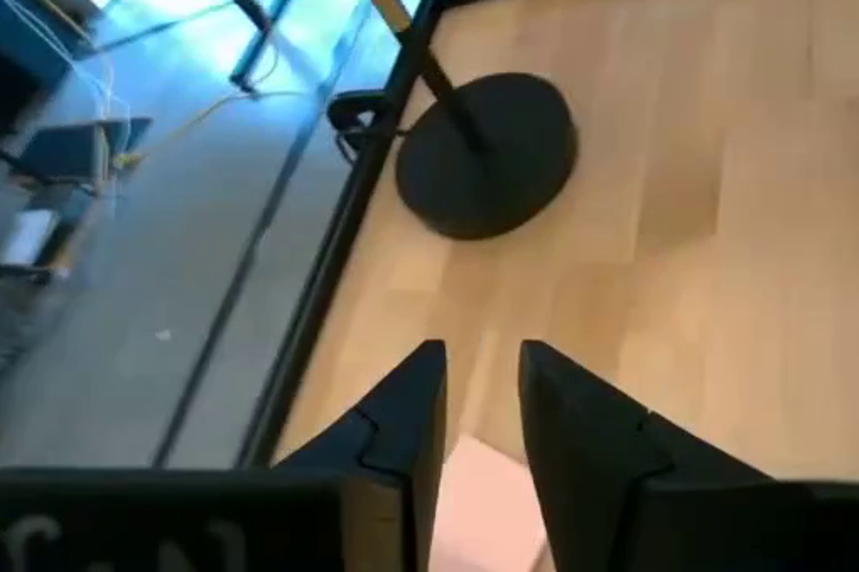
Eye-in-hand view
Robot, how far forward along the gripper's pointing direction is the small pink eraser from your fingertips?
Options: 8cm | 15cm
15cm
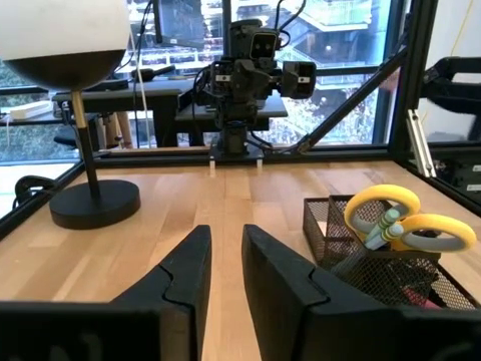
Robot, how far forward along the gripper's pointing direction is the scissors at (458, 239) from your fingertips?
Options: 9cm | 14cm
9cm
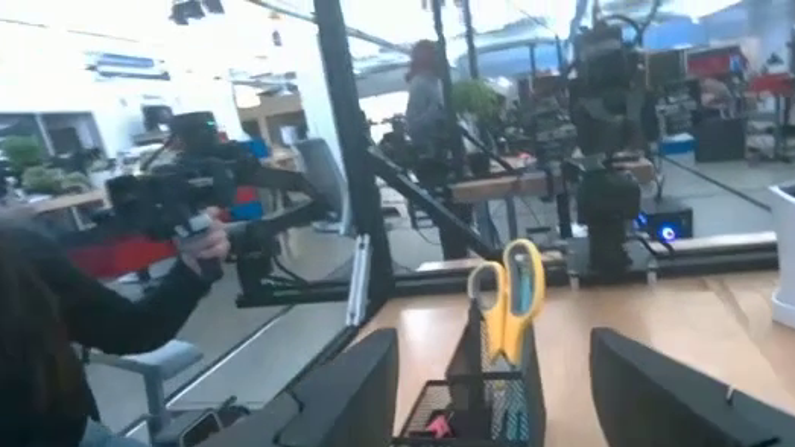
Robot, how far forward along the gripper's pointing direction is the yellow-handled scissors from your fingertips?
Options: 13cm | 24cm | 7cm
24cm
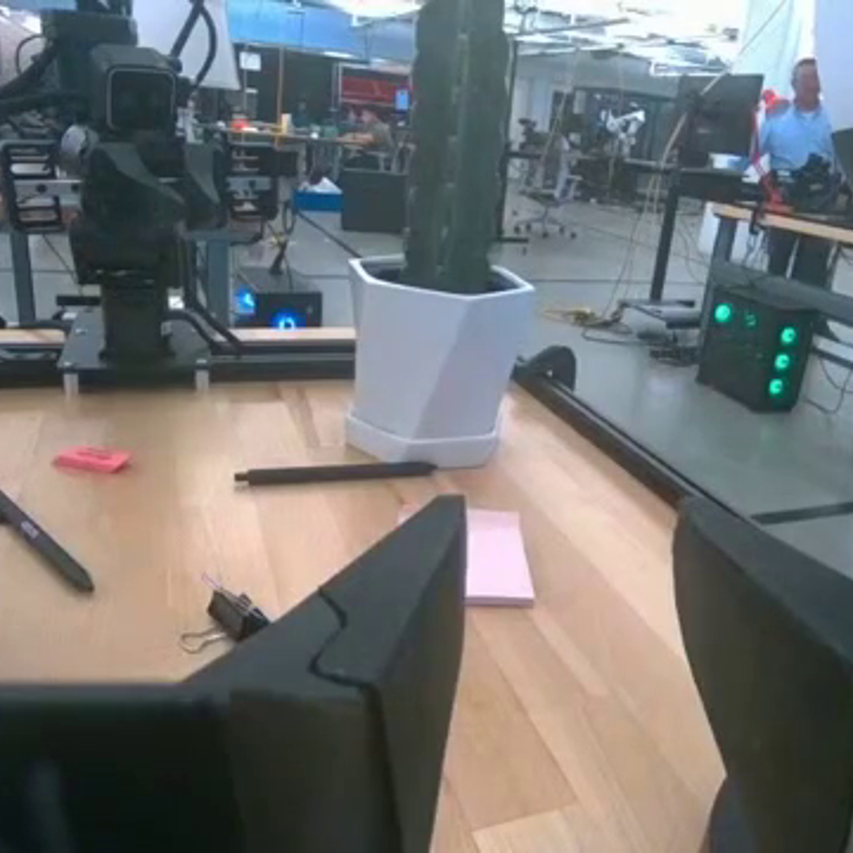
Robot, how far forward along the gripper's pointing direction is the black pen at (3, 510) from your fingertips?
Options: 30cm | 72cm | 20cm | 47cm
30cm
